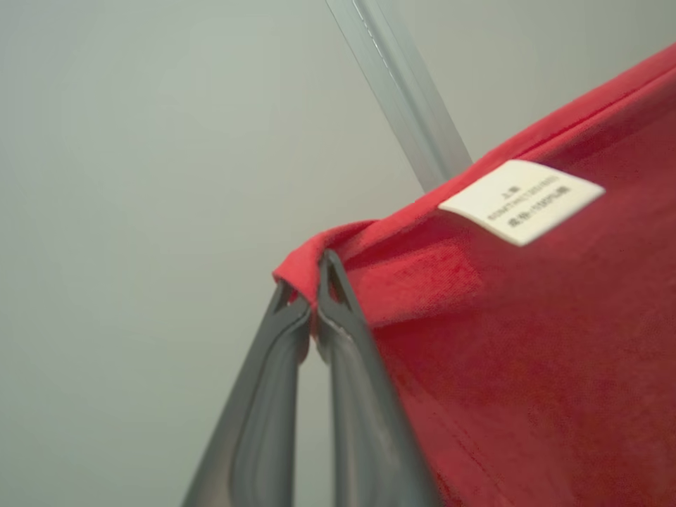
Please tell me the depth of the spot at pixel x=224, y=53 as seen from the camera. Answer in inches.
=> 14.5 inches
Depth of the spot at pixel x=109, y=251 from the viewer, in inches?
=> 14.0 inches
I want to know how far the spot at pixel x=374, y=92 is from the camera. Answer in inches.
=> 15.8 inches
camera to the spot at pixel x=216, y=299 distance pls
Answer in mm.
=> 379 millimeters
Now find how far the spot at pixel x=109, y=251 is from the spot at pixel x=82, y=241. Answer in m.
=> 0.032 meters
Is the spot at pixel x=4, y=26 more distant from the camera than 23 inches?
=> nope
